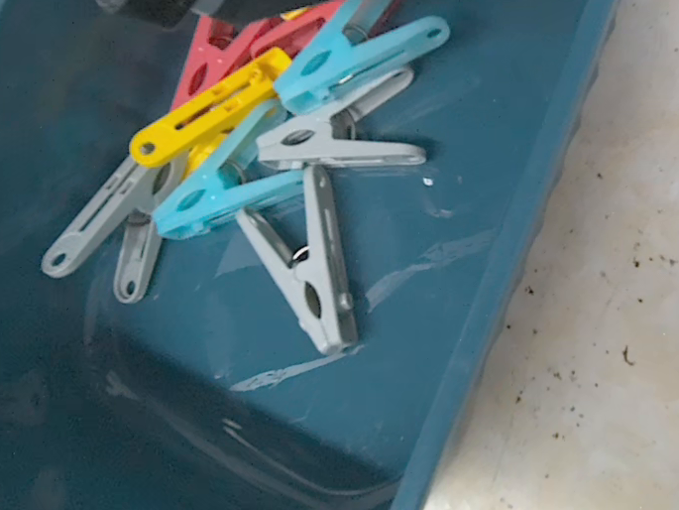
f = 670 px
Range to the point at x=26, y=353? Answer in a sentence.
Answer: The distance between the lens and the point at x=26, y=353 is 10.0in.
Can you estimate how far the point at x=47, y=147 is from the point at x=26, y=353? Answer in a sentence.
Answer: The point at x=47, y=147 lies at a distance from the point at x=26, y=353 of about 2.4in.
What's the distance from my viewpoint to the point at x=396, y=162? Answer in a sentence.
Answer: As far as I can tell, the point at x=396, y=162 is 8.6in from the camera.
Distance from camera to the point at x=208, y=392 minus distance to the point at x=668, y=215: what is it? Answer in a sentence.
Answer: From the viewpoint, the point at x=208, y=392 is farther than the point at x=668, y=215 by approximately 2.6in.
